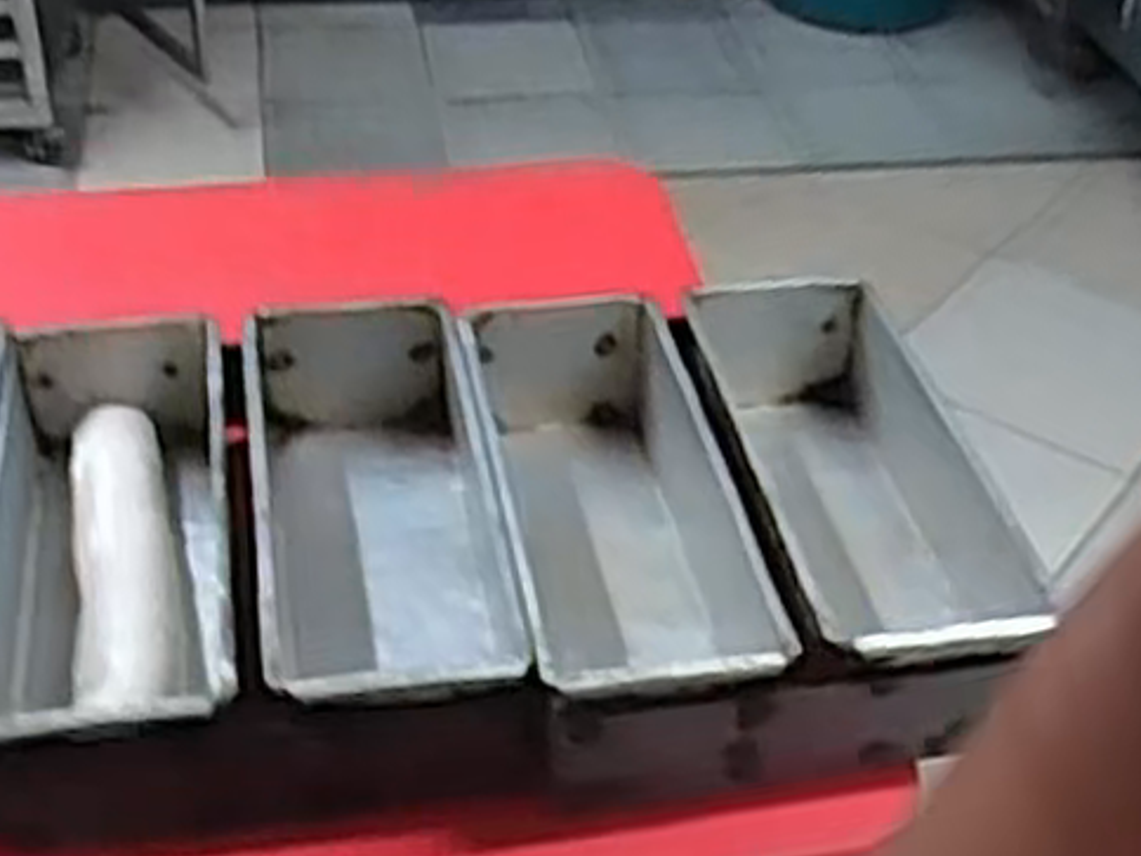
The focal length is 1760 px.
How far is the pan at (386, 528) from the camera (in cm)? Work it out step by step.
Opposite edges: (381, 303), (381, 701)
Real size ≈ 22.9 cm
Size in the image = 701 - 303 = 398 px
Depth = focal length · real size / size in the image = 1760 · 22.9 / 398 = 101.3 cm
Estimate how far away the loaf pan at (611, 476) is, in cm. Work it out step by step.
Opposite edges: (588, 299), (676, 693)
Real size ≈ 23.4 cm
Size in the image = √((676 - 588)² + (693 - 299)²) = 404 px
Depth = focal length · real size / size in the image = 1760 · 23.4 / 404 = 101.9 cm
